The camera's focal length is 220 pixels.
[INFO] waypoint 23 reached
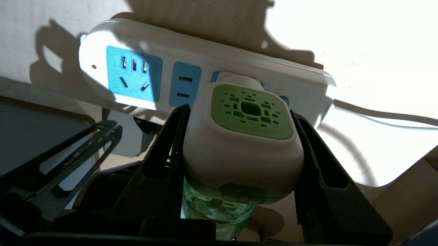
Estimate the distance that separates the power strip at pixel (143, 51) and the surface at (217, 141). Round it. 4 inches
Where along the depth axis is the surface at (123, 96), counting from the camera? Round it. 6 inches
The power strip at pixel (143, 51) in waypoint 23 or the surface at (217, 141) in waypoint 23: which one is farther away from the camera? the power strip at pixel (143, 51) in waypoint 23
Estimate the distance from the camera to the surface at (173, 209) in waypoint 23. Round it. 3 inches
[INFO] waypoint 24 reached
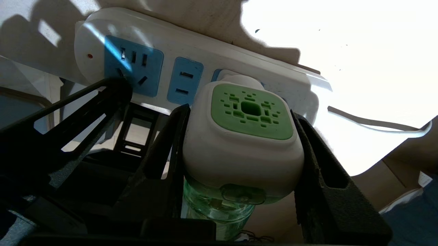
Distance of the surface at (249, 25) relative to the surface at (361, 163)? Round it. 8 inches
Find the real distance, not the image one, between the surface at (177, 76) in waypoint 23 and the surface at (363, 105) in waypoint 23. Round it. 6 inches
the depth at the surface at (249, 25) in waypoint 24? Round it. 6 inches
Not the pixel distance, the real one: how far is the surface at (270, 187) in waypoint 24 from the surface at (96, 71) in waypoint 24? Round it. 6 inches
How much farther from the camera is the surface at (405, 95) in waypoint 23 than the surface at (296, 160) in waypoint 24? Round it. 4 inches
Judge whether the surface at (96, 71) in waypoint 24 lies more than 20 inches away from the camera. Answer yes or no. no
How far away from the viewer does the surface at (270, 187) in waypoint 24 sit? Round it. 3 inches
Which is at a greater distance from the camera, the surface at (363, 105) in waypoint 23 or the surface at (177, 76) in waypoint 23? the surface at (363, 105) in waypoint 23
